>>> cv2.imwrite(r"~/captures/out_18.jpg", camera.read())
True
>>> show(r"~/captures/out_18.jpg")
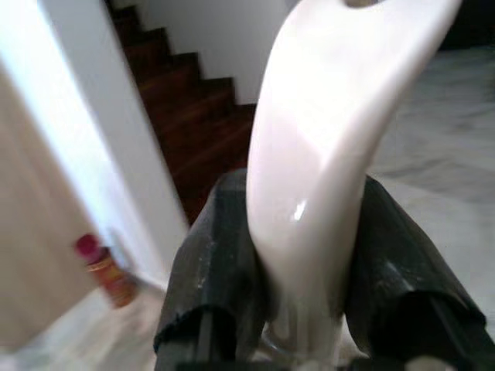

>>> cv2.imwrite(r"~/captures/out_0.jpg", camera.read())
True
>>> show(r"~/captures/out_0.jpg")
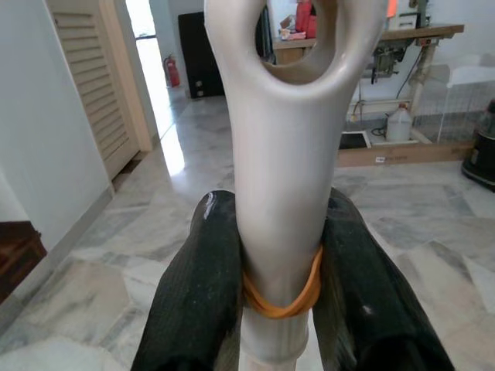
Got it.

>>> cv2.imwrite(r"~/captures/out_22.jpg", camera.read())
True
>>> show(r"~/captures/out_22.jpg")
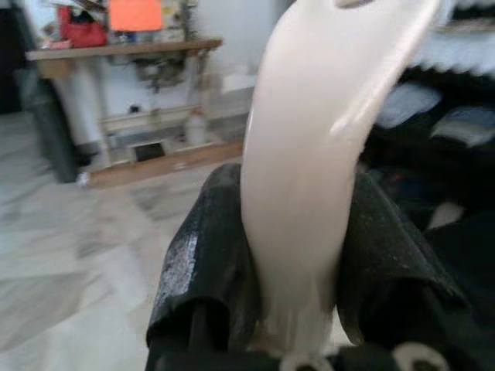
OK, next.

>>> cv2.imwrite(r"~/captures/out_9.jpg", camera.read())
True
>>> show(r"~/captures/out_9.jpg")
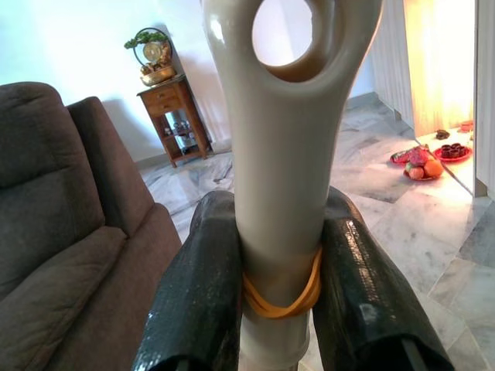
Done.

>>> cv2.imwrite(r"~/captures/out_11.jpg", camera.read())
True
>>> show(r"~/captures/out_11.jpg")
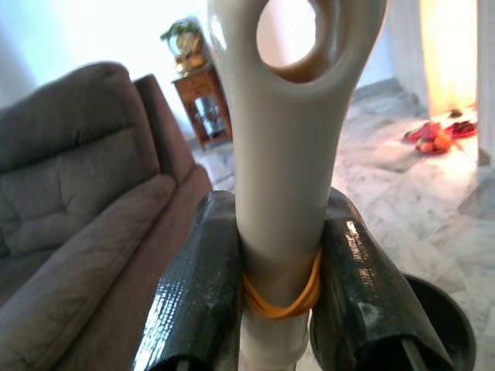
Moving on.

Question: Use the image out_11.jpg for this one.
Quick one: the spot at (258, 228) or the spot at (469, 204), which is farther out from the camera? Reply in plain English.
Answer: That would be the spot at (469, 204).

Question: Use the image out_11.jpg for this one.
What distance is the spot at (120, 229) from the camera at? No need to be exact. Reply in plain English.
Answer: Roughly 869 mm.

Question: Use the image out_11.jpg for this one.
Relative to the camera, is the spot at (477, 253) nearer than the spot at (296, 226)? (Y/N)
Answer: N

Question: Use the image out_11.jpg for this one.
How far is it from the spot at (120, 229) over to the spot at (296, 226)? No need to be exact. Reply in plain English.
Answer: Somewhere around 896 mm.

